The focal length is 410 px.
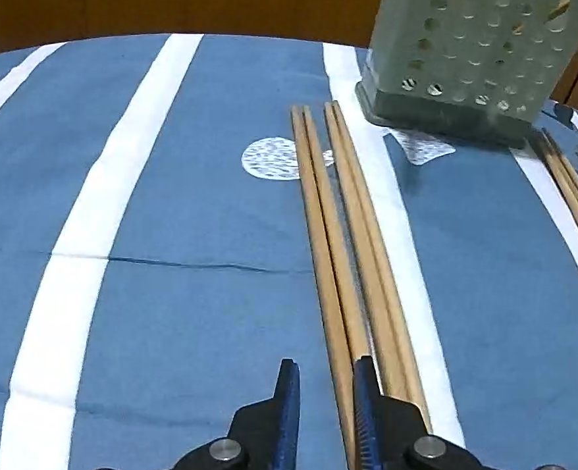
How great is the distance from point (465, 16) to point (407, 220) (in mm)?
127

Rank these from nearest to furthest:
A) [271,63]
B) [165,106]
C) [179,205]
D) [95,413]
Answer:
1. [95,413]
2. [179,205]
3. [165,106]
4. [271,63]

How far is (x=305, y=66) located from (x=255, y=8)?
1.113 m

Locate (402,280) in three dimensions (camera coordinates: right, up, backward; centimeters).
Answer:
(4.8, -1.9, -16.5)

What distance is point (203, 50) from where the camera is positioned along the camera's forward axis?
29.7cm

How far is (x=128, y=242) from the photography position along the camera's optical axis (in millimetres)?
162

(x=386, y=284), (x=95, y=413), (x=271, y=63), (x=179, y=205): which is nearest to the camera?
(x=95, y=413)

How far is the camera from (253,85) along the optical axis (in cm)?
26.5

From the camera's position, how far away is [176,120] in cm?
22.6

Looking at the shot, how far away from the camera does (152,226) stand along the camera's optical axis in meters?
0.169

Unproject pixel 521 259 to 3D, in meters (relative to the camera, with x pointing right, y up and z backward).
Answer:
(0.118, -0.011, -0.184)

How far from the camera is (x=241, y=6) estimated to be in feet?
3.927

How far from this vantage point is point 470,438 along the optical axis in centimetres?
11.9

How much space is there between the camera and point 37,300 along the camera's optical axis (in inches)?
5.40

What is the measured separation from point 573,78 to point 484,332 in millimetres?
1772

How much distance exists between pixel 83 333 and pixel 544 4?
288 millimetres

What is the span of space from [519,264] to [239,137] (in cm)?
16.3

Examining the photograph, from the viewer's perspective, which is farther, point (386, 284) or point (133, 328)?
point (386, 284)

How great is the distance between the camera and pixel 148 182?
18.8 cm

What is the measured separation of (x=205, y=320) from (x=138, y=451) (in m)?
0.053

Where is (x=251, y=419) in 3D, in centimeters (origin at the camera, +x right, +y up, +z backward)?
(-0.9, -4.1, -8.5)

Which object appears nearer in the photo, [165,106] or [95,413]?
[95,413]

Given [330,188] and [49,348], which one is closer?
[49,348]
